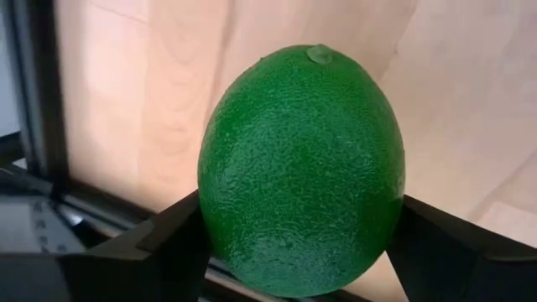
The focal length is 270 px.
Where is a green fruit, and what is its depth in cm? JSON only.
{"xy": [300, 164], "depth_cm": 6.9}
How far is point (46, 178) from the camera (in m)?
0.221
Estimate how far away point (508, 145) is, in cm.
14.6
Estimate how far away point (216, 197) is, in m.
0.077
